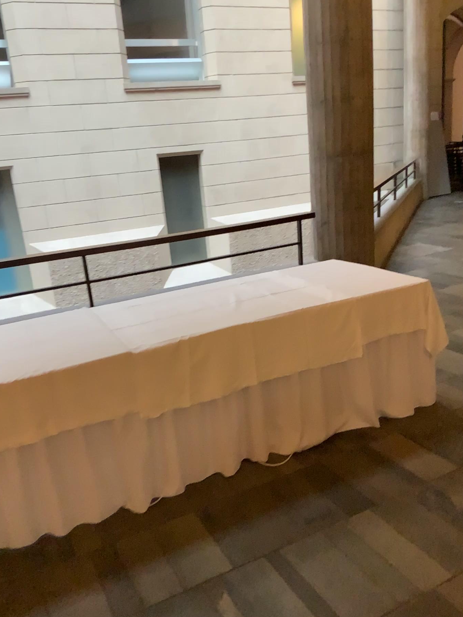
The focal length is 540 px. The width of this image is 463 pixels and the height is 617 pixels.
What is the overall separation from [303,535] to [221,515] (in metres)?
0.37

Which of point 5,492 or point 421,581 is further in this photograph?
point 5,492

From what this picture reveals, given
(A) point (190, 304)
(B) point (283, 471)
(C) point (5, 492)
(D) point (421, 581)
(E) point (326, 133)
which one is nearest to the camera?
(D) point (421, 581)

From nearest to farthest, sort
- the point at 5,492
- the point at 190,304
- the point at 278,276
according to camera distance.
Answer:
the point at 5,492 → the point at 190,304 → the point at 278,276

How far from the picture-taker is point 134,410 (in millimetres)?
2344

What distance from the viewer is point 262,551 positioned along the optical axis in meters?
2.13

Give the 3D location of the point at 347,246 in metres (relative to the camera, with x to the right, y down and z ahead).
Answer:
(0.98, -0.53, 4.60)

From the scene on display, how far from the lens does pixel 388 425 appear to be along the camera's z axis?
2998 mm

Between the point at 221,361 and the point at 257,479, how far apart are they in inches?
23.5

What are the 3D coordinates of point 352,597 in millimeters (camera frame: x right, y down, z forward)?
(417, 996, 1880)

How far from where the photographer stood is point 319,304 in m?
2.72

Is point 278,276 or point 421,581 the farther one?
point 278,276

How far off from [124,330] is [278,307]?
0.76 m

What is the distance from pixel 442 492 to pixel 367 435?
1.88 feet

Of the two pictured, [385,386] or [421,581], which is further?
[385,386]

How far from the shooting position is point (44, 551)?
7.28ft

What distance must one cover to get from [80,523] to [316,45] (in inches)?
149

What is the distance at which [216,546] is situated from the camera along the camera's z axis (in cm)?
217

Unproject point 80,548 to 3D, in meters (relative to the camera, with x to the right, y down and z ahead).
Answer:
(-0.62, 0.99, 2.22)

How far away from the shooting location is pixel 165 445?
2487 millimetres

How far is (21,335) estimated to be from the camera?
2.60 metres

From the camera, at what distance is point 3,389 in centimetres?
209

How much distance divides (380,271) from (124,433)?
5.96 ft
